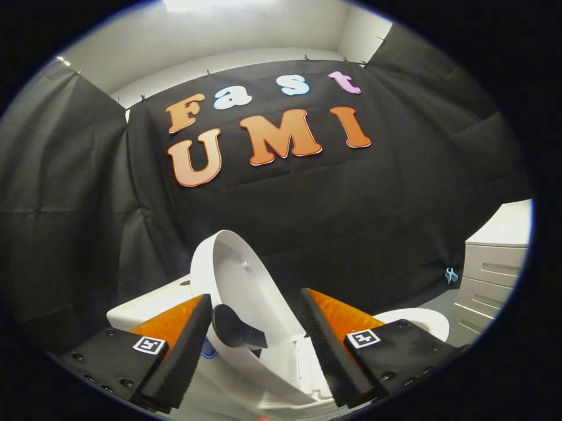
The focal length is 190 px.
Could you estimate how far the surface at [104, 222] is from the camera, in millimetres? That's 699 millimetres.
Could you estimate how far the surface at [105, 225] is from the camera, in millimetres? That's 696 millimetres.
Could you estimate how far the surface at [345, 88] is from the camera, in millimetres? That's 1005 millimetres.
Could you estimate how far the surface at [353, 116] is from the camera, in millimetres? That's 973 millimetres.
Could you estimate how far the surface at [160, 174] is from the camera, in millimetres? That's 974 millimetres.
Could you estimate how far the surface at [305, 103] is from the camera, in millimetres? That's 975 millimetres.
